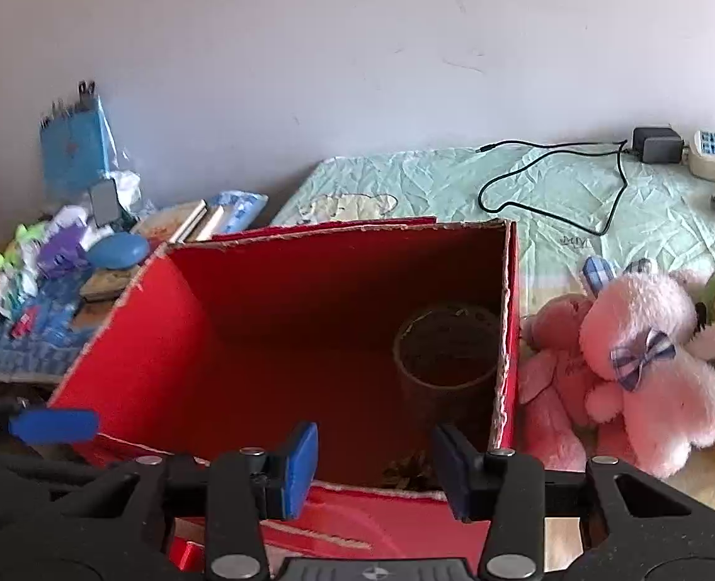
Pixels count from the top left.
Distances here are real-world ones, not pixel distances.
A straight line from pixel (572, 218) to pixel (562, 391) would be 23.5 cm long.
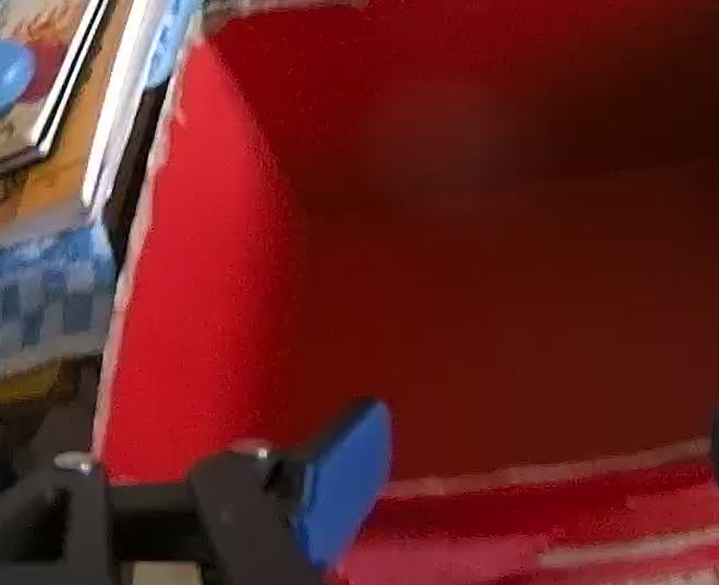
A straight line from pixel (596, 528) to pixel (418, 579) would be 6.6 cm long.
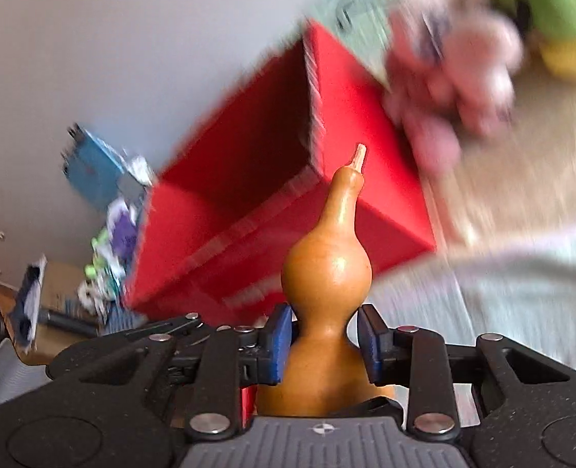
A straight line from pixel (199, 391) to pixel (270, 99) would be 32.0 cm long.
